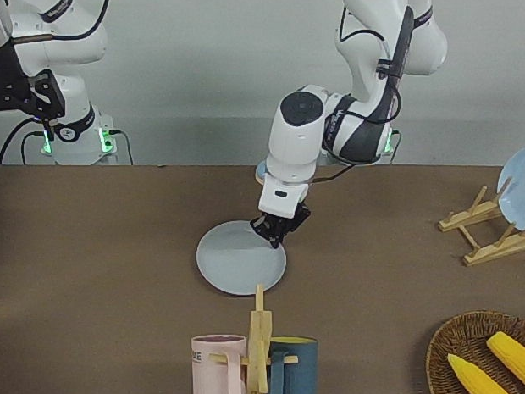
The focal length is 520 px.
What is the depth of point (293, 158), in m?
0.855
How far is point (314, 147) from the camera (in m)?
0.851
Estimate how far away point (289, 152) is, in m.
0.849
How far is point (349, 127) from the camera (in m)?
0.868
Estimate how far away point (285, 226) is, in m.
1.045
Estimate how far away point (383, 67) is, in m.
0.850
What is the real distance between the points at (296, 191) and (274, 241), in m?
0.197
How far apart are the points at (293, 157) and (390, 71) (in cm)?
21.0
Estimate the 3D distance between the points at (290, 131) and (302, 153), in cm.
4.6
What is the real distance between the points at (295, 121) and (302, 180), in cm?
12.3
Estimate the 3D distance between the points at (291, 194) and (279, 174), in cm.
4.2
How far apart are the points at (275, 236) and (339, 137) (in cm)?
26.0
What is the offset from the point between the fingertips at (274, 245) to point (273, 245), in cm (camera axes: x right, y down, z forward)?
-0.5, 0.0, -1.5
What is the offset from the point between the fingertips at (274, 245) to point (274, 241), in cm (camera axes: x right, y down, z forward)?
-0.2, -0.8, -2.5
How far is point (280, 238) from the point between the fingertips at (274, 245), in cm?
3.3
